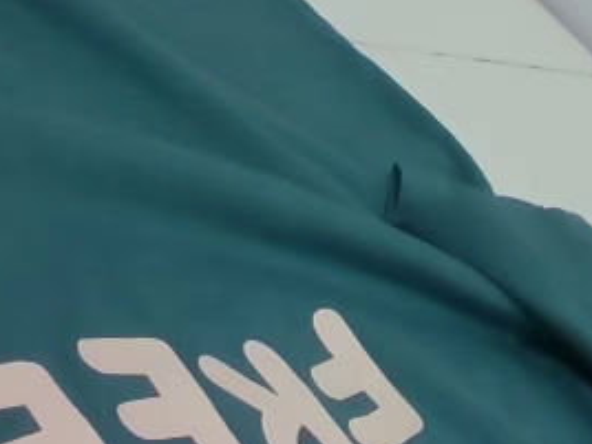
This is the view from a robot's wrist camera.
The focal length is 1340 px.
Do you think the point at [303, 144] or the point at [376, 365] is closer to the camera? Answer: point at [376, 365]
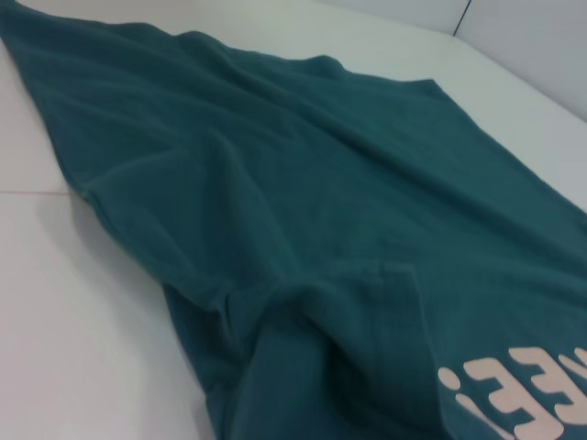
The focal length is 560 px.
Do you think the point at [526, 113] or the point at [492, 247] is closer to the camera? Answer: point at [492, 247]
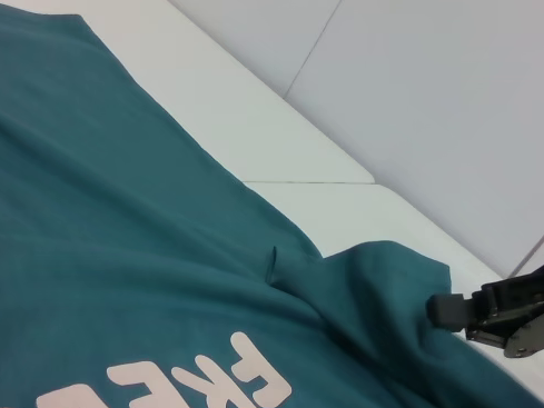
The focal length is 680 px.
Do you think the point at [378, 157] or the point at [76, 75] is closer to the camera? Answer: point at [76, 75]
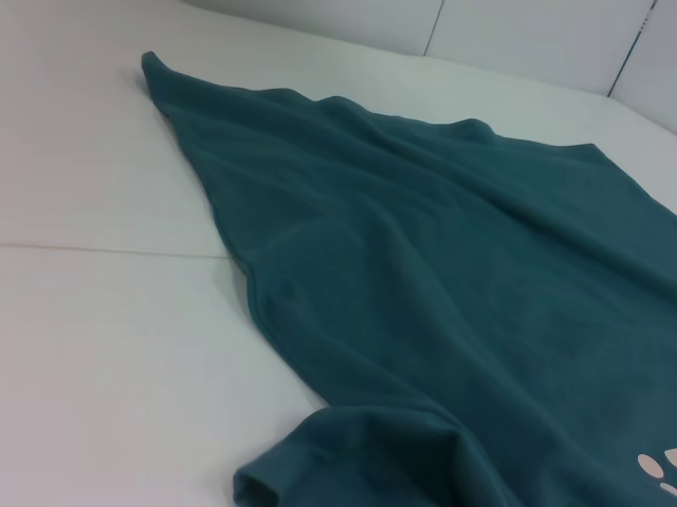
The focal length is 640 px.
Do you think the point at [643, 164] or the point at [88, 111] is closer to the camera? Answer: point at [88, 111]
